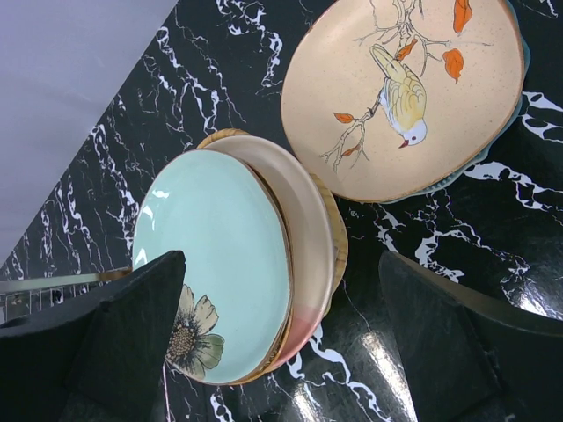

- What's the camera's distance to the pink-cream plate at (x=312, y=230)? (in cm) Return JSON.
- {"value_cm": 25.9}
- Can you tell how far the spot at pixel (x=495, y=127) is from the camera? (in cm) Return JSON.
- {"value_cm": 24.6}
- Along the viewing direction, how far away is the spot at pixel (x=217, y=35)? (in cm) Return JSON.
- {"value_cm": 46.1}
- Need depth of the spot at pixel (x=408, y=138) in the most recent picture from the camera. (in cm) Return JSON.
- {"value_cm": 29.4}
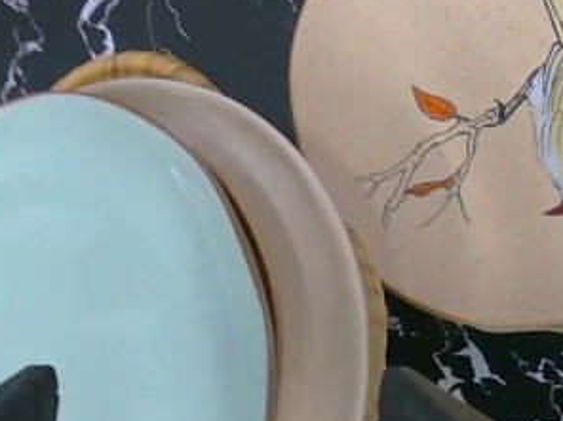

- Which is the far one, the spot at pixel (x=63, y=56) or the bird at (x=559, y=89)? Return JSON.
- {"value": "spot at pixel (x=63, y=56)"}
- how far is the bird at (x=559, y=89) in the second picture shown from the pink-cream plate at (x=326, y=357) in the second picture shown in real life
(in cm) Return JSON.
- {"value_cm": 14.5}
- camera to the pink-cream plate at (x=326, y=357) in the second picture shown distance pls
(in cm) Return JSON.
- {"value_cm": 23.7}
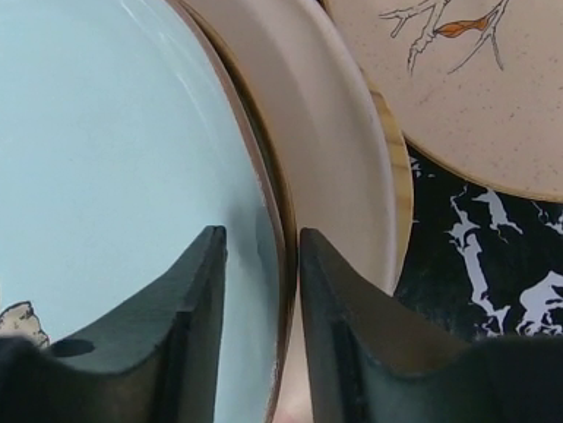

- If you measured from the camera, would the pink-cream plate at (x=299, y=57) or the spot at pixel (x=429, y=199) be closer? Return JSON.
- {"value": "pink-cream plate at (x=299, y=57)"}
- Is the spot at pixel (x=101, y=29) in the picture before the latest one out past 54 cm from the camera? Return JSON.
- {"value": false}
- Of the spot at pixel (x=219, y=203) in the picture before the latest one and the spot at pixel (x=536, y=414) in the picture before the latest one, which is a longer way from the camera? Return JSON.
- {"value": "spot at pixel (x=536, y=414) in the picture before the latest one"}
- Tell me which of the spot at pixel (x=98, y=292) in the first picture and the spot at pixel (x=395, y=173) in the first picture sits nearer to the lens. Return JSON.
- {"value": "spot at pixel (x=98, y=292) in the first picture"}
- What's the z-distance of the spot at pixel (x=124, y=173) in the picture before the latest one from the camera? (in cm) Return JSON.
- {"value_cm": 25.2}
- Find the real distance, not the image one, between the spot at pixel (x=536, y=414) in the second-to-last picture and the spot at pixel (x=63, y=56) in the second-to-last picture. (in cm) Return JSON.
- {"value_cm": 30.6}
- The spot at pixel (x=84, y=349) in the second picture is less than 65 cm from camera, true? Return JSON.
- {"value": true}
